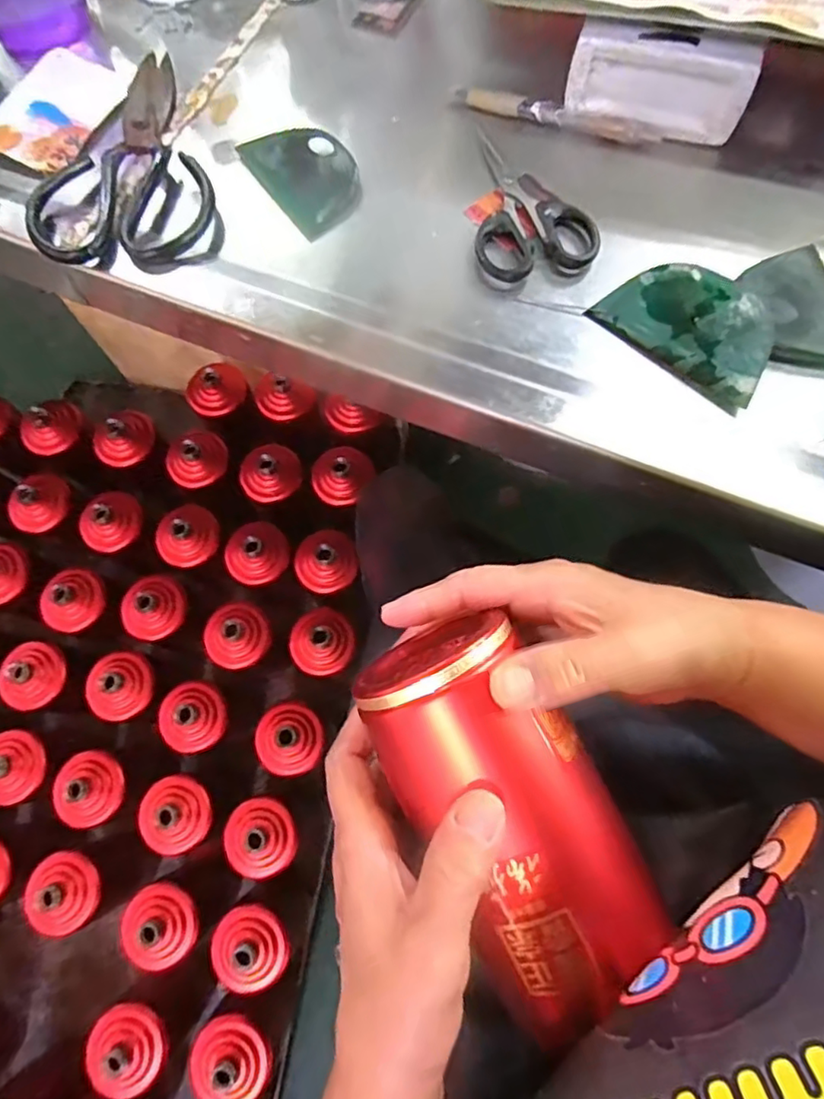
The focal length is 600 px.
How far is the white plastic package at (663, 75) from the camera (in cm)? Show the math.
Opposite edges: (569, 64), (750, 98)
Physical span: about 11.1 cm
Span in pixels = sqrt((750 - 569)^2 + (98 - 64)^2) = 184 px
Distance from the camera = focal length * physical span / span in pixels = 600 * 11.1 / 184 = 36.2 cm
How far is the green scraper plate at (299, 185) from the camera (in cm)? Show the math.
Opposite edges: (262, 136), (338, 226)
Physical span: about 7.5 cm
Span in pixels = sqrt((338 - 262)^2 + (226 - 136)^2) = 118 px
Distance from the camera = focal length * physical span / span in pixels = 600 * 7.5 / 118 = 38.1 cm
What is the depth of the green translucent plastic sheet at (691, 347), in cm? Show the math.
Opposite edges: (600, 299), (750, 401)
Physical span: about 9.9 cm
Span in pixels = sqrt((750 - 600)^2 + (401 - 299)^2) = 181 px
Distance from the camera = focal length * physical span / span in pixels = 600 * 9.9 / 181 = 32.8 cm
